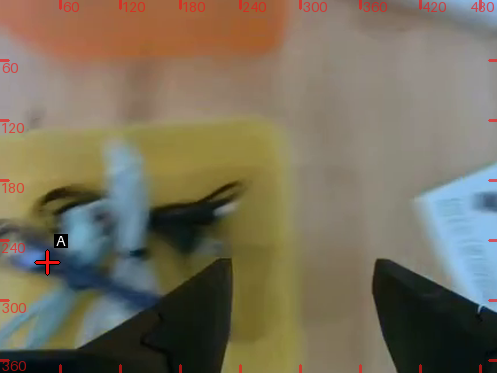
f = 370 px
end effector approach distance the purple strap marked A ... 8 cm
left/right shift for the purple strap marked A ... Left 13 cm
